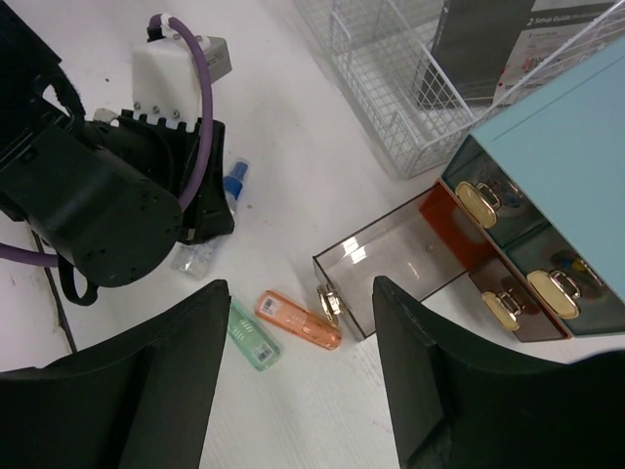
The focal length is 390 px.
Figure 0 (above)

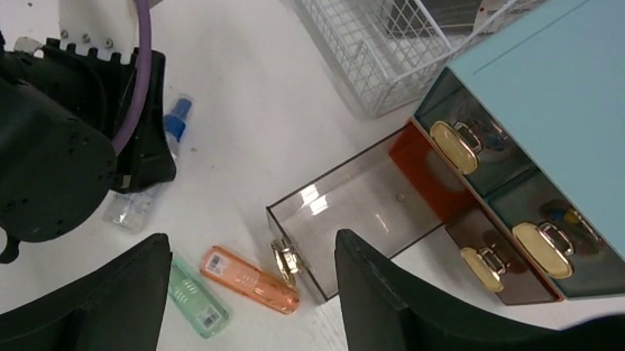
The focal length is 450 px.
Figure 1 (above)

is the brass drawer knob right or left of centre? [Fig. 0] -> right
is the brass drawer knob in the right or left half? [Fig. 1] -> right
